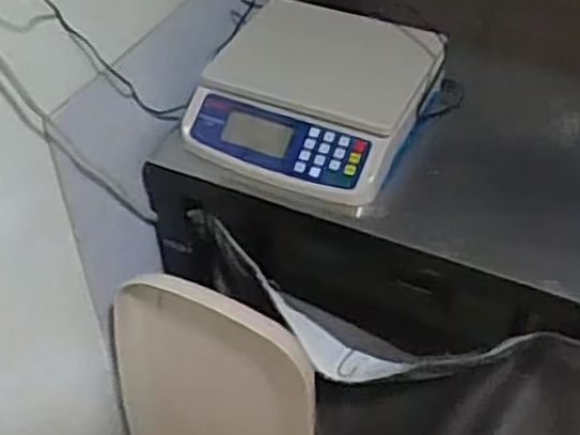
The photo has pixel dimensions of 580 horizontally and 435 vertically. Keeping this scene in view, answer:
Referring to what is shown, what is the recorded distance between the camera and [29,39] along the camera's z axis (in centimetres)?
66.0

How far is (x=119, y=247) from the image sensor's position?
86.9cm

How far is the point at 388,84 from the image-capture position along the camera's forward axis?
89.9 cm

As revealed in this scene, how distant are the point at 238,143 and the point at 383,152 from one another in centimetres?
14.5

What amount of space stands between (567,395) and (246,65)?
1.604ft

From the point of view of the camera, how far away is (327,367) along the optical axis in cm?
85.3

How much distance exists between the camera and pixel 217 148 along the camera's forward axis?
0.812 metres

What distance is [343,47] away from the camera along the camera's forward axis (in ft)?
2.928

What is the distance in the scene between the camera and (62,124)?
0.714m

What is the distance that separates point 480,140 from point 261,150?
22.9cm

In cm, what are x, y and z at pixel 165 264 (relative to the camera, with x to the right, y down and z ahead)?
(-14.5, 5.4, 92.9)

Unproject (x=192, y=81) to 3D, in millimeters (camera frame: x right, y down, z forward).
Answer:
(-111, -155, 912)

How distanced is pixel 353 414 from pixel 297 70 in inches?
16.67

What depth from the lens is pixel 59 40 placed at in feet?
2.262

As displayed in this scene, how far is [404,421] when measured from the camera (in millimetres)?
1001

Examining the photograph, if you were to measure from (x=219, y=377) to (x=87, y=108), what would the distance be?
1.073 ft

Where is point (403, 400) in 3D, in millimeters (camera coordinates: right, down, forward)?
(137, 222, 990)

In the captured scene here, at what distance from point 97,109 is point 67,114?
0.041 meters
